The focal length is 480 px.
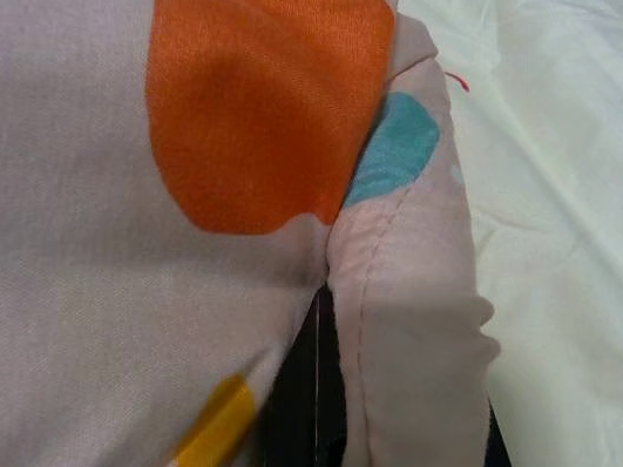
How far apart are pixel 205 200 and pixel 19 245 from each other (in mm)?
26

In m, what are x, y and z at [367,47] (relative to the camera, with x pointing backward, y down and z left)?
(-0.093, -0.037, -0.011)

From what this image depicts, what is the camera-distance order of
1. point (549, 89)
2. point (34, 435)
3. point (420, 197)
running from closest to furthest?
point (34, 435) → point (420, 197) → point (549, 89)

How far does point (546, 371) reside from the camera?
14.8cm

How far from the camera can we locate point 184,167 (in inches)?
2.76

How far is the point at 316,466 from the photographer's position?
6.4cm

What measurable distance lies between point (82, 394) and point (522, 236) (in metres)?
0.151

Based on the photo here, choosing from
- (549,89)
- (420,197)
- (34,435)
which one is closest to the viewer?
(34,435)

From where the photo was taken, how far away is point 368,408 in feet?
0.220

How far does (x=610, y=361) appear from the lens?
0.146 m

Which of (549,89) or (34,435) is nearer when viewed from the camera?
(34,435)

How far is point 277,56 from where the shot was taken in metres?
0.076

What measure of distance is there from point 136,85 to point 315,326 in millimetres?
47

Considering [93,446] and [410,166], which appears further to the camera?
[410,166]

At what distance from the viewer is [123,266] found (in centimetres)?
6.9

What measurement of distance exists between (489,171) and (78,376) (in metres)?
0.164

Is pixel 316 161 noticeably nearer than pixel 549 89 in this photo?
Yes

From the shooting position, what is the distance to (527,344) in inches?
5.98

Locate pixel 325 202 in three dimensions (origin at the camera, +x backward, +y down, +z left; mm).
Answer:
(-90, -6, -3)

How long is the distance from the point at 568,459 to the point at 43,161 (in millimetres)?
154

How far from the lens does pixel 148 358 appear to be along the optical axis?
0.069 meters

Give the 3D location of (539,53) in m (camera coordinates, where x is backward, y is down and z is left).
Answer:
(-0.215, -0.084, -0.106)
